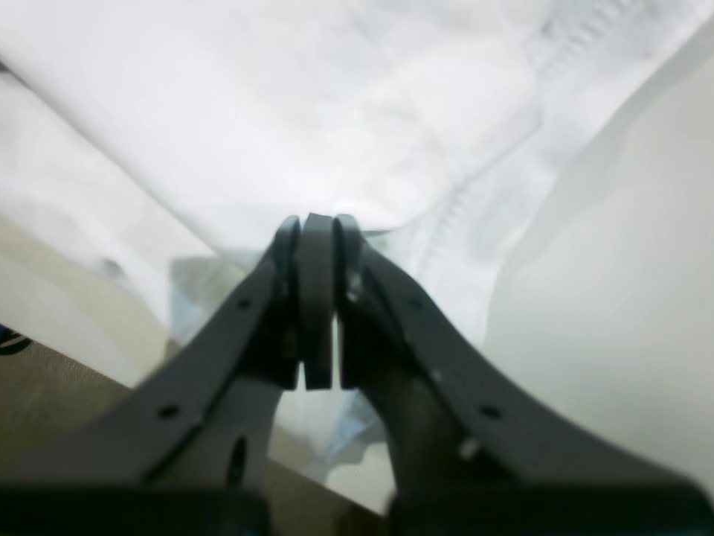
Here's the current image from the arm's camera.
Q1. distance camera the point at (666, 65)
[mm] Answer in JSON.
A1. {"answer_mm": 147}

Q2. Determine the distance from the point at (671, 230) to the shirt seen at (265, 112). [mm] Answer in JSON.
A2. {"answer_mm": 166}

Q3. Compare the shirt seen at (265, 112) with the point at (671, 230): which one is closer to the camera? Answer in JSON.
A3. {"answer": "shirt seen at (265, 112)"}

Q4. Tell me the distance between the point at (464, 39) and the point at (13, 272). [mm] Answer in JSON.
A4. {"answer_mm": 182}

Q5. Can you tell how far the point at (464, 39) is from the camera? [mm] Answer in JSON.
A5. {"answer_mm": 140}

